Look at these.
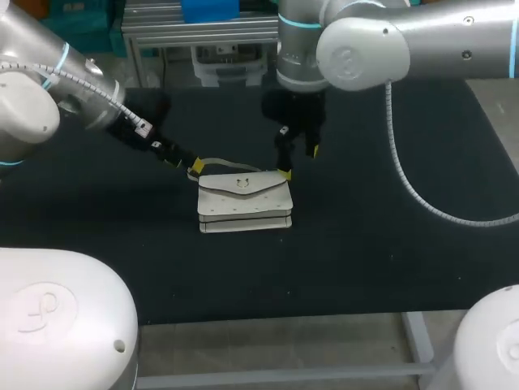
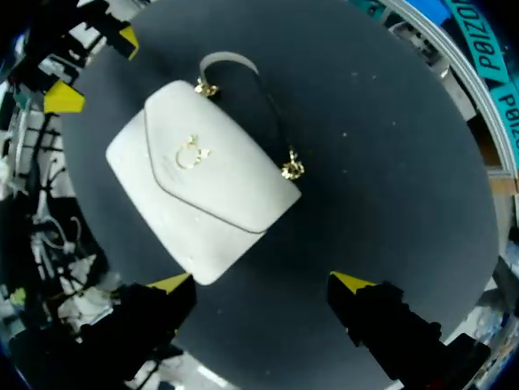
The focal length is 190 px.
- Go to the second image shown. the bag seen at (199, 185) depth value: 159mm
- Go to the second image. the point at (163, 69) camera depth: 228mm
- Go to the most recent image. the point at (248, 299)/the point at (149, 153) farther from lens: The point at (248, 299)
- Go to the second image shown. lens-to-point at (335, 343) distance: 201mm
